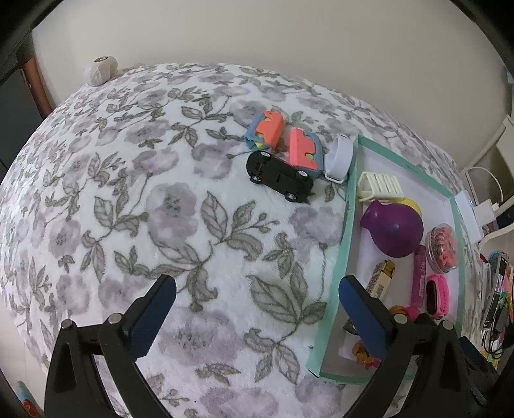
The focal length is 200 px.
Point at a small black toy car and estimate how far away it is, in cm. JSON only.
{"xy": [280, 177], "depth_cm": 20.1}
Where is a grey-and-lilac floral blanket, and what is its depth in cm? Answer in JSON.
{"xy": [135, 199], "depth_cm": 19.6}
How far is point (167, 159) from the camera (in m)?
0.224
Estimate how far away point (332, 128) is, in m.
0.279
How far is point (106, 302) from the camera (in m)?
0.144
